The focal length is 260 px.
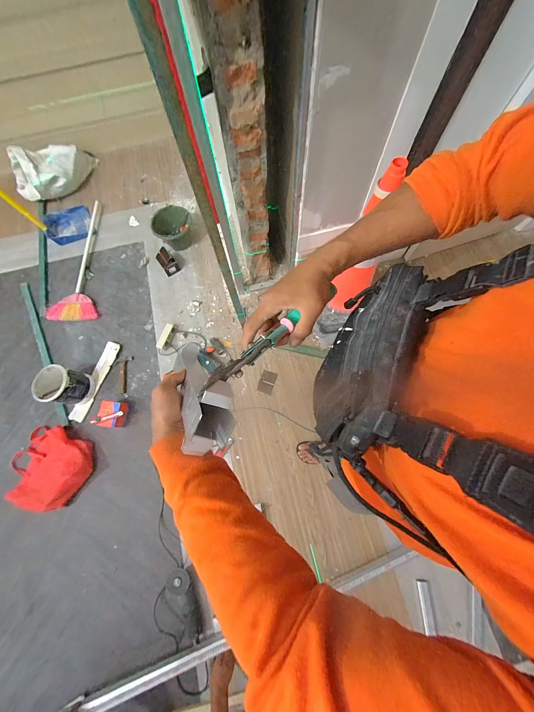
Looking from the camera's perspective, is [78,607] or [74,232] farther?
[74,232]

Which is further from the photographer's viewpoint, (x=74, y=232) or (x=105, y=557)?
(x=74, y=232)

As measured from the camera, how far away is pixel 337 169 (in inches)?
38.85

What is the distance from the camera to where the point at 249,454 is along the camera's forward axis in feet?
4.27

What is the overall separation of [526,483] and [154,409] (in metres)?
0.35

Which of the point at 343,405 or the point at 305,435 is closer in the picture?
the point at 343,405

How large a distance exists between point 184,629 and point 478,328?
5.035ft

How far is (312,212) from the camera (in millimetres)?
1116

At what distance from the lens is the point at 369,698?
147 millimetres

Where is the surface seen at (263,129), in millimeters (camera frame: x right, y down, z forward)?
(-12, -732, 835)

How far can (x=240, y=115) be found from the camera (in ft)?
2.51

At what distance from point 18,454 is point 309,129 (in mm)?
1939

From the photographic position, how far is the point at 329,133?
859mm

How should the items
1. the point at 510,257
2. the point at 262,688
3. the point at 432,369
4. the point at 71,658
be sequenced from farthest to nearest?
1. the point at 71,658
2. the point at 432,369
3. the point at 510,257
4. the point at 262,688

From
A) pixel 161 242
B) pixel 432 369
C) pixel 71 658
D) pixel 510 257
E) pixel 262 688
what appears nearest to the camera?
pixel 262 688

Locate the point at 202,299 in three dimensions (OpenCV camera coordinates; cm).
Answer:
(-39.1, -34.1, 156.4)

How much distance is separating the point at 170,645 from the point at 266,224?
186.5cm

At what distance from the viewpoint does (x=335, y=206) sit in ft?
3.69

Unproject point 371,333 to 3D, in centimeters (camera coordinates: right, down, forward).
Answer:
(12.1, -2.6, 29.6)

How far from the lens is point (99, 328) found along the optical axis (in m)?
1.55

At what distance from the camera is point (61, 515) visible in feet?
4.24

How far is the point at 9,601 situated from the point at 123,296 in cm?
160.3

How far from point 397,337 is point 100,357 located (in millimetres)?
1615
